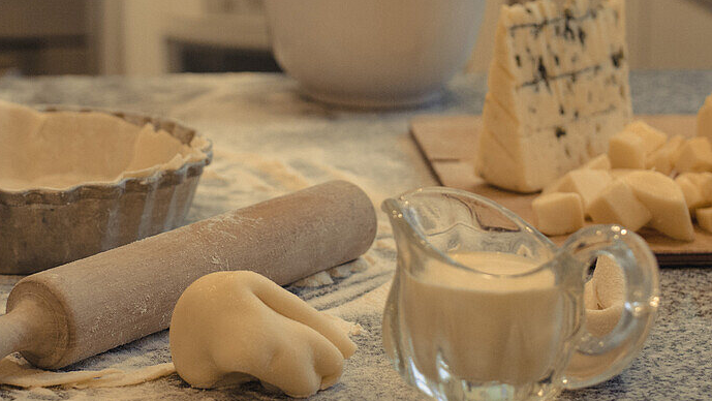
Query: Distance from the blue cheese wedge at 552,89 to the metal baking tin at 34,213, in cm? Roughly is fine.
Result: 36
